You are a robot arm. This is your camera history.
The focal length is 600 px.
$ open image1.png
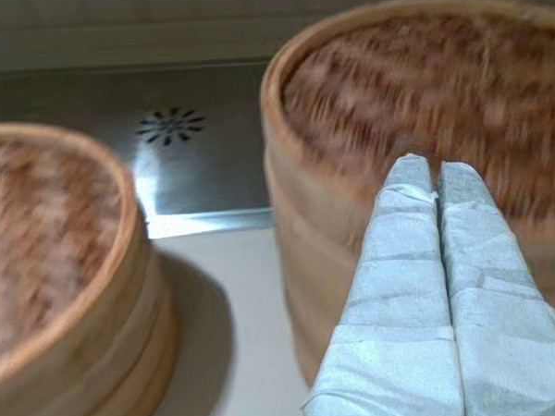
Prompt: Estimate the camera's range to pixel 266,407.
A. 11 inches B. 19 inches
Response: B. 19 inches

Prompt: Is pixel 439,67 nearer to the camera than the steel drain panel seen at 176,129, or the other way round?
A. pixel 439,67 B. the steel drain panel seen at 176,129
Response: A. pixel 439,67

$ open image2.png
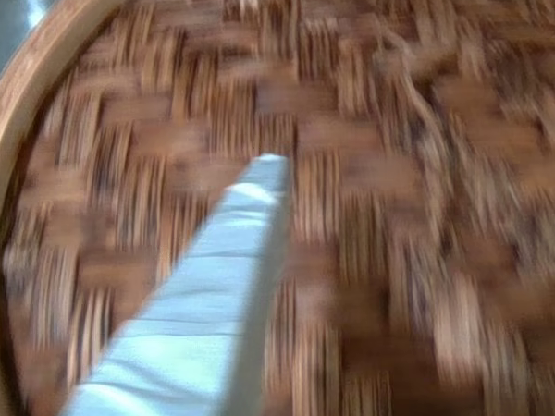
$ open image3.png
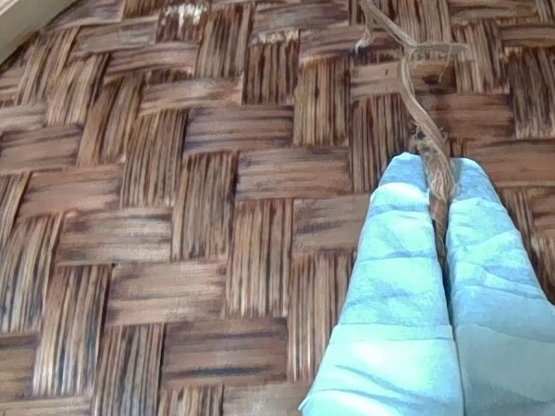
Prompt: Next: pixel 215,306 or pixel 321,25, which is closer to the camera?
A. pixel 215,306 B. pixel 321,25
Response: A. pixel 215,306

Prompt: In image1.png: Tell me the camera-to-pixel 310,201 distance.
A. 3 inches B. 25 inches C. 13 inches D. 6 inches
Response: C. 13 inches

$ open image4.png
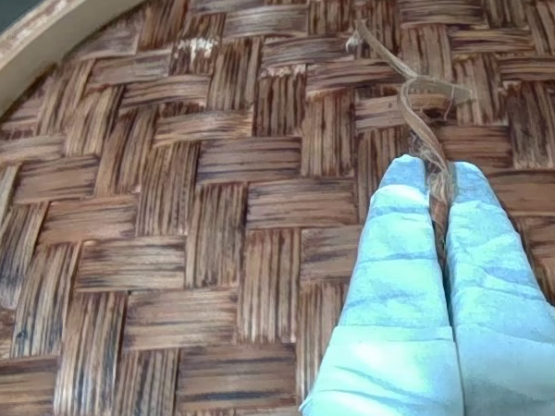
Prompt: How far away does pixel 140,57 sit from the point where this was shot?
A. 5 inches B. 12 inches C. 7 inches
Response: C. 7 inches

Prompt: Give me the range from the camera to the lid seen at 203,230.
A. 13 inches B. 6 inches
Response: B. 6 inches

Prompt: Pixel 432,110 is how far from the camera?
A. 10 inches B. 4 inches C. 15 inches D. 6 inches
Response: D. 6 inches

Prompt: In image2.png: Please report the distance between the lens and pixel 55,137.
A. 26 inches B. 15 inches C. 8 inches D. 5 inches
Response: C. 8 inches

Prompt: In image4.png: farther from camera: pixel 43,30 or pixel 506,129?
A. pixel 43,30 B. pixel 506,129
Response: A. pixel 43,30

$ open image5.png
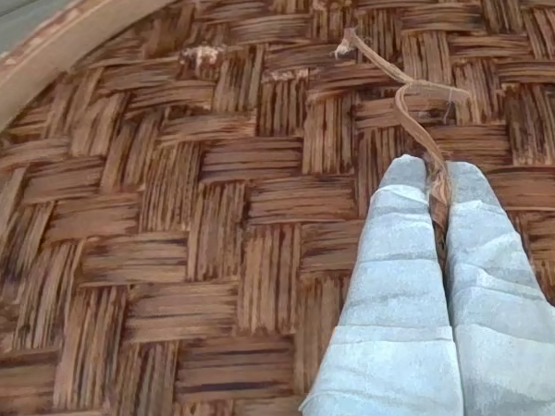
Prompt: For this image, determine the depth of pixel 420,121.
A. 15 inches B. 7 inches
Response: B. 7 inches

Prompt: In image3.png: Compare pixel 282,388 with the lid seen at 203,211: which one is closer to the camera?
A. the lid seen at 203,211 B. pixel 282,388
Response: B. pixel 282,388

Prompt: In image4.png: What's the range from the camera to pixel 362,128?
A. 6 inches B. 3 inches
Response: A. 6 inches

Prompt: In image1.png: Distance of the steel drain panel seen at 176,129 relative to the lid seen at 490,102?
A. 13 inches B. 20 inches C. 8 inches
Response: B. 20 inches

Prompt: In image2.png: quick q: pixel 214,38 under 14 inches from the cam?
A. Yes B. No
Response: A. Yes

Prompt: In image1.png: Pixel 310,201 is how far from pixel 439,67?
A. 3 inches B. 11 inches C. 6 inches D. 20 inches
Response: C. 6 inches

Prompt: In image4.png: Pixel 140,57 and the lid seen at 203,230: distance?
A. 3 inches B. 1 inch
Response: A. 3 inches

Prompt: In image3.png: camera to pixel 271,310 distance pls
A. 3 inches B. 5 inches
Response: B. 5 inches

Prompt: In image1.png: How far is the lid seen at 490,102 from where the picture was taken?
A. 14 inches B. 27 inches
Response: A. 14 inches

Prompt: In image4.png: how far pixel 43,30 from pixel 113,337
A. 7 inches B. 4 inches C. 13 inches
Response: B. 4 inches

